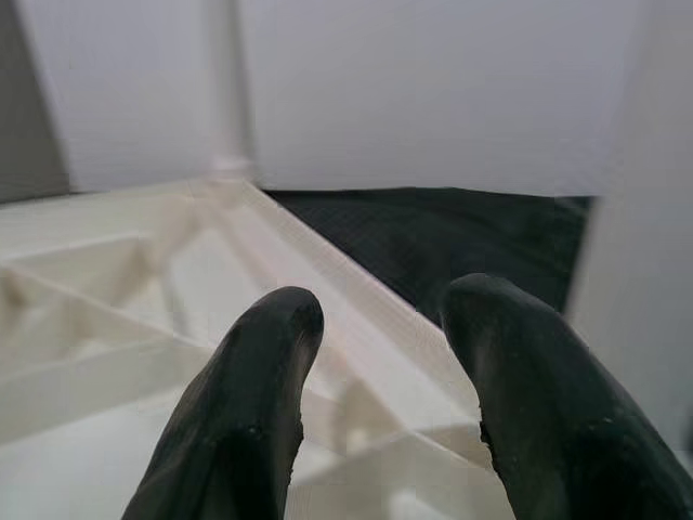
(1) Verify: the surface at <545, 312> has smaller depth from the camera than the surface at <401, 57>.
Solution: yes
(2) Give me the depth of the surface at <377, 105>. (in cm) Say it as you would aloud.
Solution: fifty-two centimetres
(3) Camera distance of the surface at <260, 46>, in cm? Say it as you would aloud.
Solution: fifty-one centimetres
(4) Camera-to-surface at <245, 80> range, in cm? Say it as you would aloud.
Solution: fifty-three centimetres
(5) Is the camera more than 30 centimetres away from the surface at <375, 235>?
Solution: yes
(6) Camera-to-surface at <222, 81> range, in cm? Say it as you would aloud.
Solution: fifty-three centimetres
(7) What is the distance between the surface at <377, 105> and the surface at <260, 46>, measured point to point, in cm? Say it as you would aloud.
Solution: fifteen centimetres
